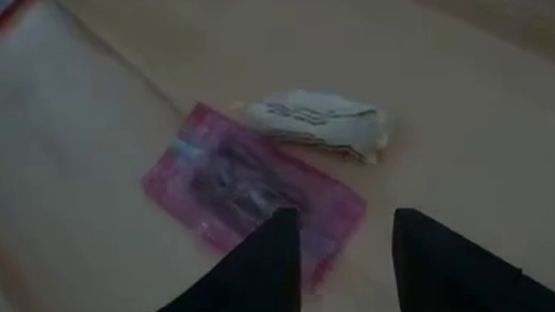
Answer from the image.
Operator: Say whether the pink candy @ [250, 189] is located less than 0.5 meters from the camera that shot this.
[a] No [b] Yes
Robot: b
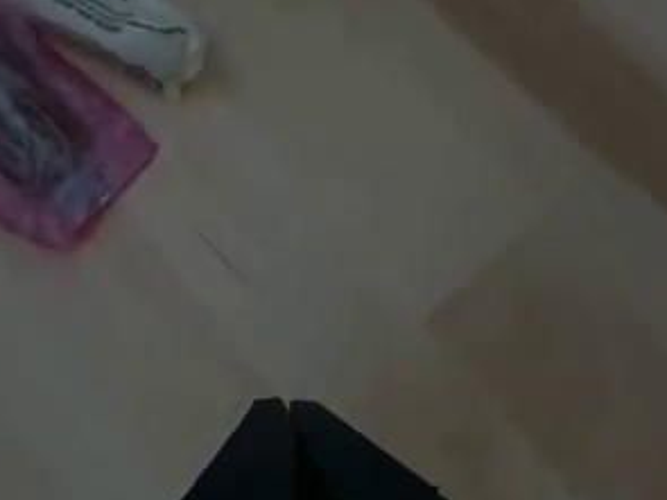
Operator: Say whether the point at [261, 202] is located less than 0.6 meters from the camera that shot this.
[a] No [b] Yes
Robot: b
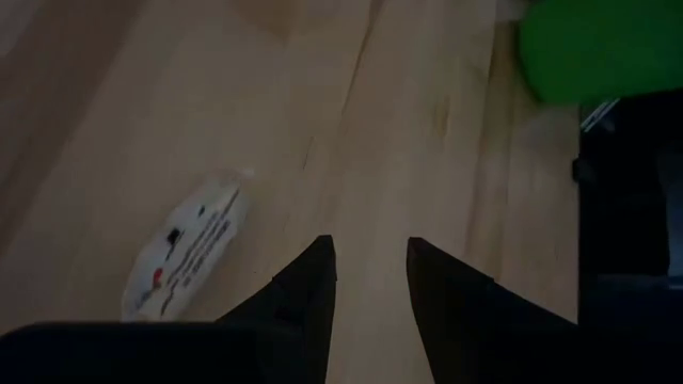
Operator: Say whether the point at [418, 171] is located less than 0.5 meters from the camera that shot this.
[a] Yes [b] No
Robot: a
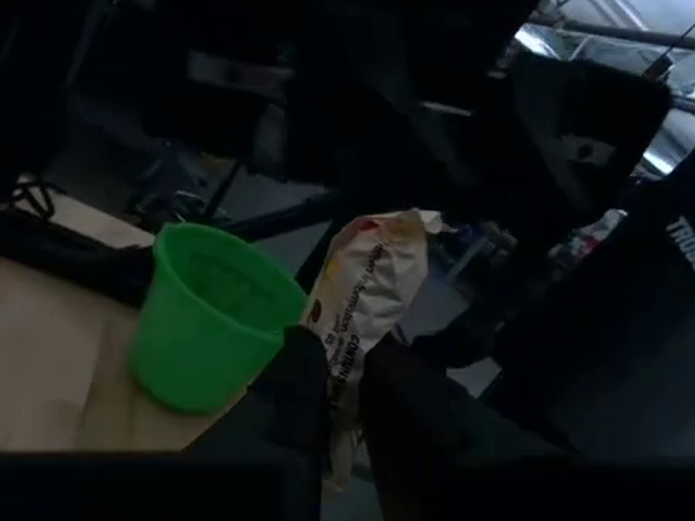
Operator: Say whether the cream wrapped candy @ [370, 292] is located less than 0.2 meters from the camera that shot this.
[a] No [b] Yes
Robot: b
